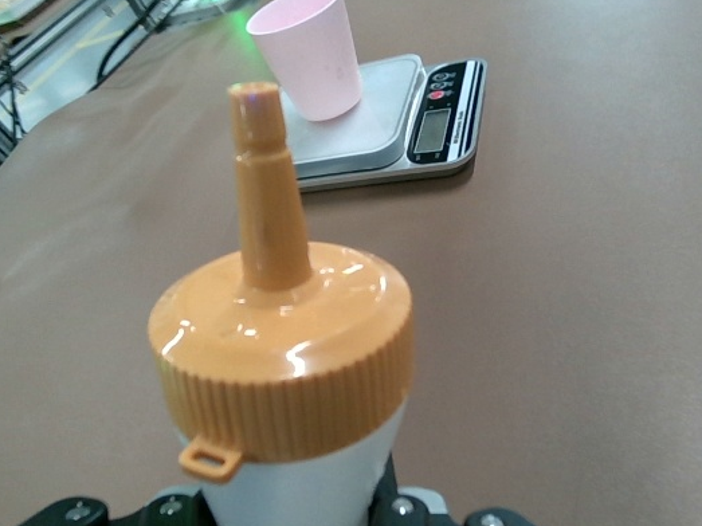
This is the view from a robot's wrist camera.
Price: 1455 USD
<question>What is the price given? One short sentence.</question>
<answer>The price is 1455 USD.</answer>
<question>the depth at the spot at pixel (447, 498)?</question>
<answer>approx. 9.2 inches</answer>
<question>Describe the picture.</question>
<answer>A gripper holds a white bottle with an orange nozzle cap over a brown surface, with a pink cup on a digital scale behind it.</answer>
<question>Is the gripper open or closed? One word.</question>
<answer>Closed</answer>
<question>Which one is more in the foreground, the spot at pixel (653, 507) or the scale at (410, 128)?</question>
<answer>the spot at pixel (653, 507)</answer>
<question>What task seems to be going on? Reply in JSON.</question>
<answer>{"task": "dispensing from a squeeze bottle into a cup on a scale"}</answer>
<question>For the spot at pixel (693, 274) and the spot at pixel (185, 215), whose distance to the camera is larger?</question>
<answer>the spot at pixel (185, 215)</answer>
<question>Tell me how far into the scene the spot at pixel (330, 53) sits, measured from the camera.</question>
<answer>approx. 15.2 inches</answer>
